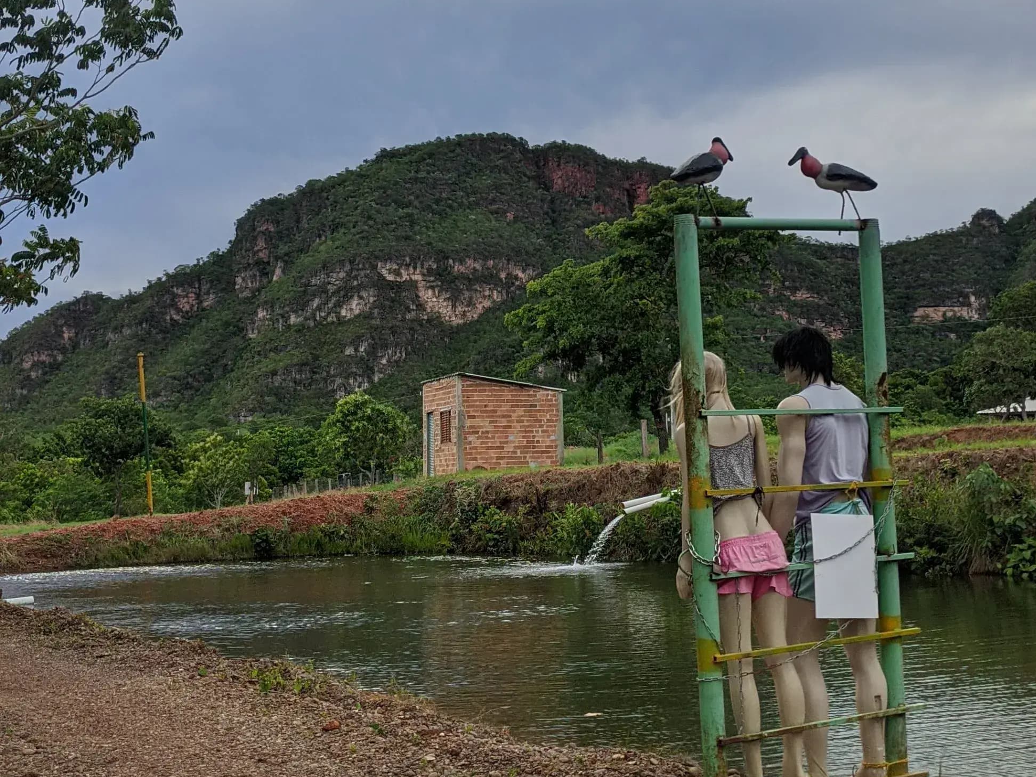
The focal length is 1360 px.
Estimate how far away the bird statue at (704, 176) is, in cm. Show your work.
Edge pixels: (671, 181), (722, 139)
Physical size ≈ 26.2 cm
Size in pixels = √((722 - 671)² + (181 - 139)²) = 66 px
Depth = focal length × physical size / size in pixels = 1360 × 26.2 / 66 = 539.9 cm
